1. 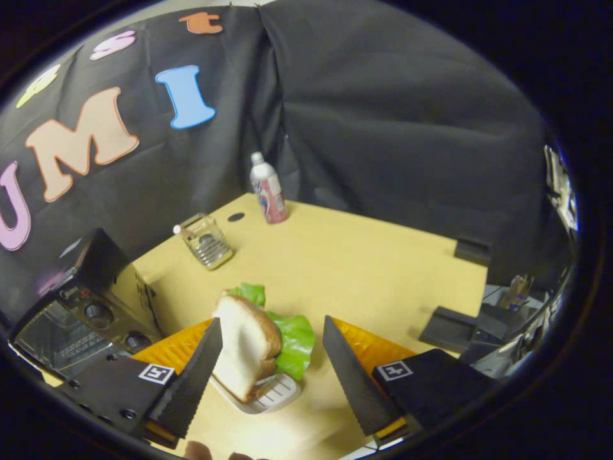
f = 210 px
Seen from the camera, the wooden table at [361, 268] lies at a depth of 338 millimetres.
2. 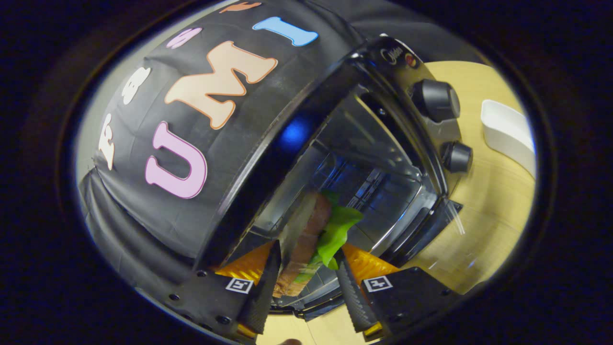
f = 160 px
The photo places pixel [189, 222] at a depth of 521 millimetres.
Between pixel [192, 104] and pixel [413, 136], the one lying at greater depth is pixel [192, 104].
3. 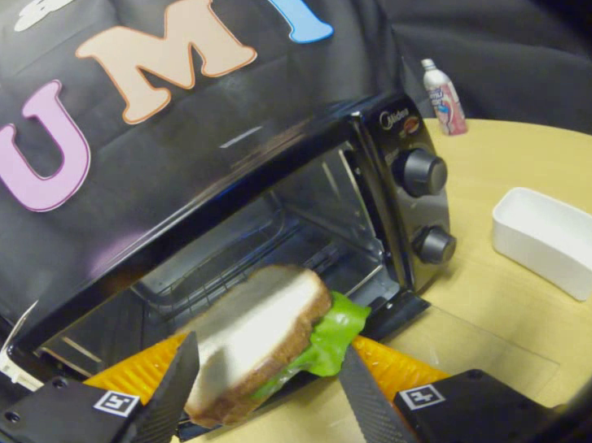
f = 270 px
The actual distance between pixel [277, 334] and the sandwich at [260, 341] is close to 10 millimetres.
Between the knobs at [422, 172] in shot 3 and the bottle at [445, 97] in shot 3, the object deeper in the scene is the bottle.
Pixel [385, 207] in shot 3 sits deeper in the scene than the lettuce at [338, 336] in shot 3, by 38 millimetres.
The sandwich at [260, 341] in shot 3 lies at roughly 132 millimetres from the camera.
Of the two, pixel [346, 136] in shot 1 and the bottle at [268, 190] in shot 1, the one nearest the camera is the bottle at [268, 190] in shot 1.
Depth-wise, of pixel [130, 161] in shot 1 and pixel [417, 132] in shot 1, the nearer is pixel [130, 161] in shot 1.
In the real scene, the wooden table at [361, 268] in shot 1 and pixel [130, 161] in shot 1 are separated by 695 millimetres, point to point.
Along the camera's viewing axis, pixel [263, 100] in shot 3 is 581 millimetres out.
